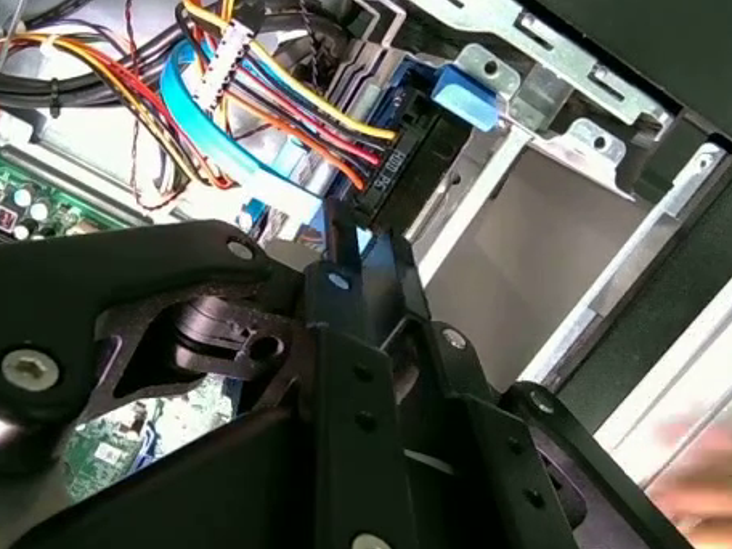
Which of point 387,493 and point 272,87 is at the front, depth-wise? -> point 387,493
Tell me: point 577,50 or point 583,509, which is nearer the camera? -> point 583,509
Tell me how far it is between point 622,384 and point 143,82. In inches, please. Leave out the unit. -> 7.9
